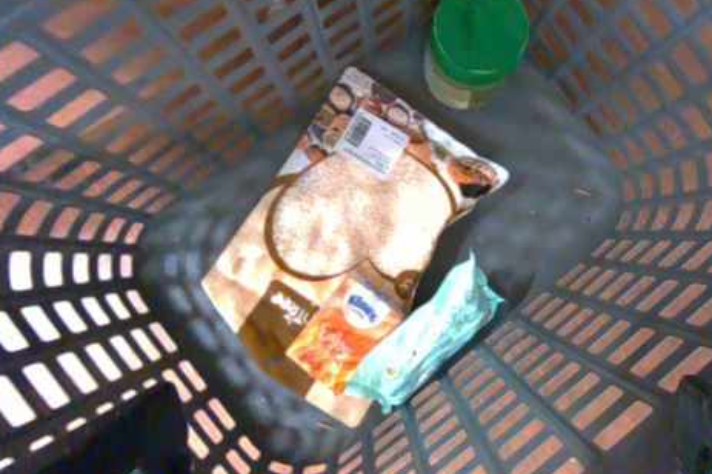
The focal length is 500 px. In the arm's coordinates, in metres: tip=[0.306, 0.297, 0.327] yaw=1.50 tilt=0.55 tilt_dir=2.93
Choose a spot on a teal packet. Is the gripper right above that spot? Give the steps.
Teal packet: pixel (442, 323)
Where the gripper would land: (397, 308)
Error right in the picture ≈ 0.031 m
Error up in the picture ≈ -0.009 m
Picture right, in the arm's axes = (cos(yaw), sin(yaw)) = (cos(1.50), sin(1.50)) = (0.071, 0.997)
Picture up, in the arm's axes = (-sin(yaw), cos(yaw)) = (-0.997, 0.071)
Move = error right * picture right + error up * picture up = 0.031 * (0.071, 0.997) + (-0.009) * (-0.997, 0.071) = (0.011, 0.030) m
Goal = tip + move = (0.306, 0.297) + (0.011, 0.030) = (0.317, 0.327) m
Distance to move = sqrt(0.011^2 + 0.030^2) = 0.032 m
Lined up (within 0.02 m)? 0.032 >= 0.02, so no
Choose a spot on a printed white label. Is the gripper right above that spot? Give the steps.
Printed white label: pixel (374, 142)
Where the gripper would land: (397, 308)
Error right in the picture ≈ -0.020 m
Error up in the picture ≈ 0.128 m
Picture right, in the arm's axes = (cos(yaw), sin(yaw)) = (cos(1.50), sin(1.50)) = (0.071, 0.997)
Picture up, in the arm's axes = (-sin(yaw), cos(yaw)) = (-0.997, 0.071)
Move = error right * picture right + error up * picture up = -0.020 * (0.071, 0.997) + 0.128 * (-0.997, 0.071) = (-0.129, -0.011) m
Goal = tip + move = (0.306, 0.297) + (-0.129, -0.011) = (0.177, 0.286) m
Distance to move = sqrt((-0.129)^2 + (-0.011)^2) = 0.129 m
Lined up (within 0.02 m)? 0.129 >= 0.02, so no
